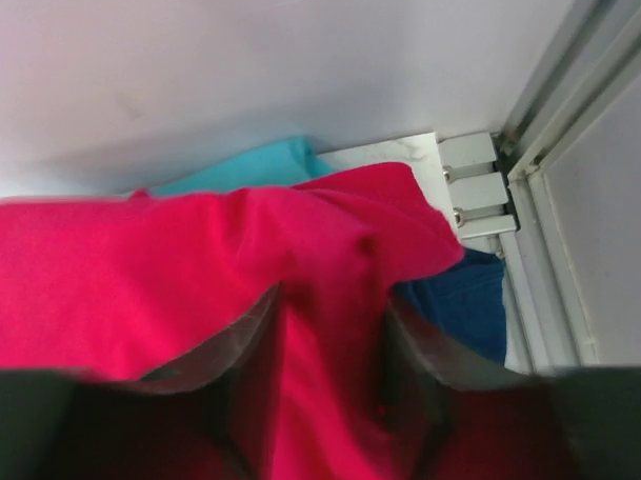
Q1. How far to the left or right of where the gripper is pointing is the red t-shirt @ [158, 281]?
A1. 72mm to the left.

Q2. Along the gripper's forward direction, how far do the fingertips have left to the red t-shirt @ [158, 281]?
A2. 18mm.

